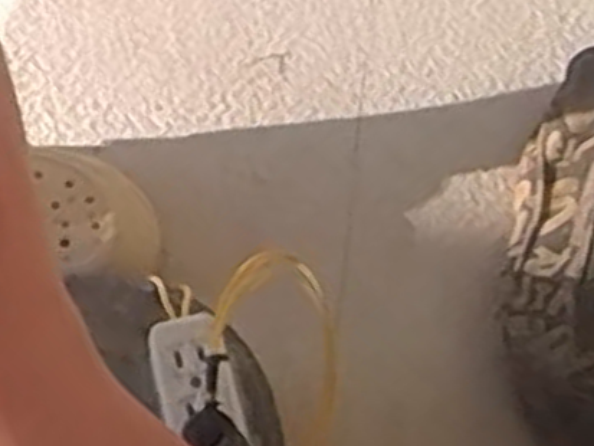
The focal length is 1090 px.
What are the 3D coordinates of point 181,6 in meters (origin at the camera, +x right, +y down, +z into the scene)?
(-0.094, -0.176, 0.887)

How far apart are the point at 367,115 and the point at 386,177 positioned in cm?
5.6

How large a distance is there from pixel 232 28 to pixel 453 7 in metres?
0.179

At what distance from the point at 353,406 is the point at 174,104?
27.6 cm

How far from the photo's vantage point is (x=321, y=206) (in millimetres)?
793

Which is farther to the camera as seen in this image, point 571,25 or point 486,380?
point 571,25

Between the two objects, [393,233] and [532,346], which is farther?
[393,233]

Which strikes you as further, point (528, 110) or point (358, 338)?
point (528, 110)

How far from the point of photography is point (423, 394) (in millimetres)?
726

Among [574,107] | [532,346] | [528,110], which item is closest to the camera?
[532,346]

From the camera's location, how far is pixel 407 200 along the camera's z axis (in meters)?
0.798

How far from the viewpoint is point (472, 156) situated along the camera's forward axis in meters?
0.811

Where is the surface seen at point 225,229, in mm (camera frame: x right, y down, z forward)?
(-52, 5, 792)

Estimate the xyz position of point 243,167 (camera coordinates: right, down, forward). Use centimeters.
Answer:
(-4.0, -4.1, 81.4)

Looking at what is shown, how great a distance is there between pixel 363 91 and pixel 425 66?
55 millimetres

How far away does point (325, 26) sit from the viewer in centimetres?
87.5

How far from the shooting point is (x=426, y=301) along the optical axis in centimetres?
74.1

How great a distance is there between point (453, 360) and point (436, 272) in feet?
0.201

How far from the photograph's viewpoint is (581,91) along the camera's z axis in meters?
0.734

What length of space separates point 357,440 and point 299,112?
0.844 ft

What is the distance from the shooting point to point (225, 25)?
87.9 centimetres

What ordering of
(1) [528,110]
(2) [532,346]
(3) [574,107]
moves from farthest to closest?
(1) [528,110] → (3) [574,107] → (2) [532,346]

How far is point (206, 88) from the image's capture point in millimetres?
852
